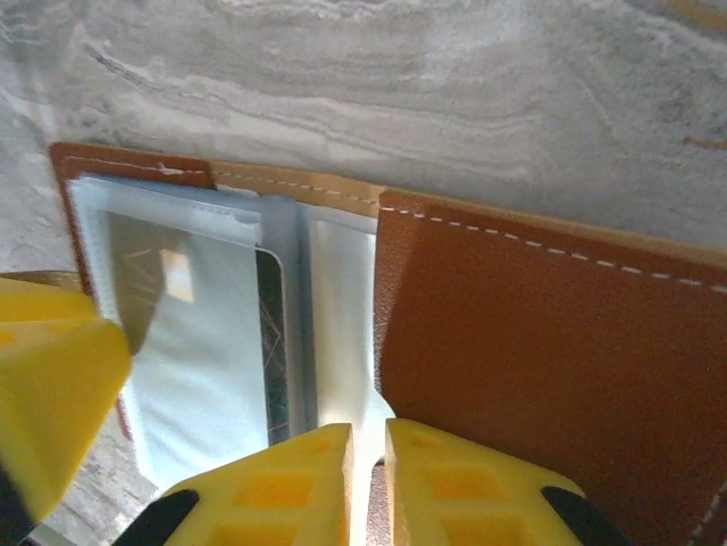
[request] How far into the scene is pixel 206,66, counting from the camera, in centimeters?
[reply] 9 centimeters
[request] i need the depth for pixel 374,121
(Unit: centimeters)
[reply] 8 centimeters
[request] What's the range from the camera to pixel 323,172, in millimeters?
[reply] 87 millimeters
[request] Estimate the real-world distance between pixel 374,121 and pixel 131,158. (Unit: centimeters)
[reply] 7 centimeters
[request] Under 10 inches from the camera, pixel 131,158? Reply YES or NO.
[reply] YES
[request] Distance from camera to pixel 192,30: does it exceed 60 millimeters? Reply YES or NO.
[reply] YES
